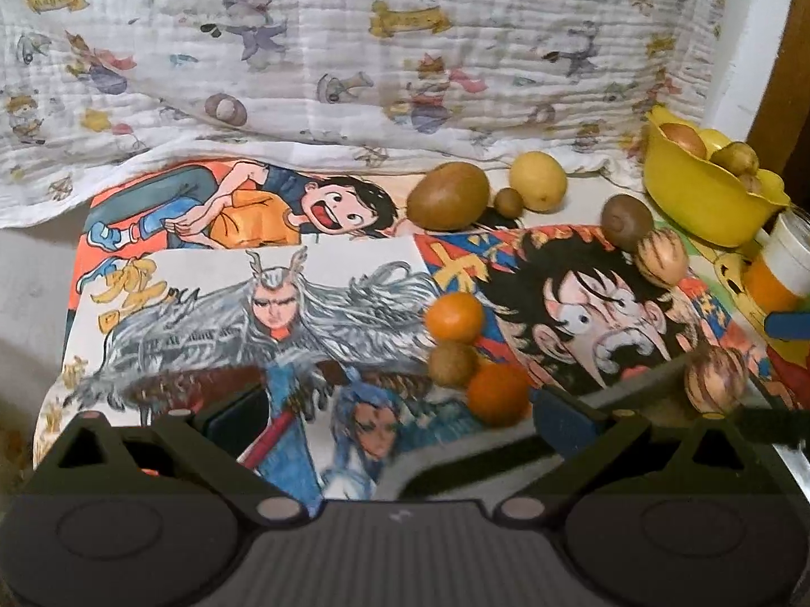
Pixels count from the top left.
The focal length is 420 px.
From the lens, the small brown fruit at (452, 364) is about 221 millimetres away.
Measured from the camera, the farther of the large kiwi at (448, 195) and the cartoon cloth at (297, 291) is the large kiwi.
Between the hanging printed sheet at (341, 10) and the lemon at (538, 180), the one lying at greater depth is the lemon.
